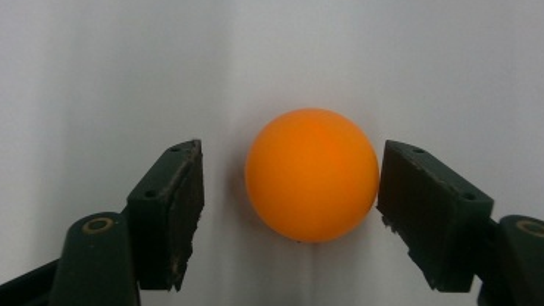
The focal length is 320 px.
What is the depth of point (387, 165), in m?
0.09
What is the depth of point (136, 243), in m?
0.07
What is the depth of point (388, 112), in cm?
12.5
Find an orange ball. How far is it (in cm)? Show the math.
Location: (312, 174)
Opposite edges: (311, 109), (311, 242)
Apparent size = 242 − 109 = 133 px
Actual size ≈ 3.9 cm
Distance = focal length × actual size ÷ apparent size = 320 × 3.9 ÷ 133 = 9.4 cm
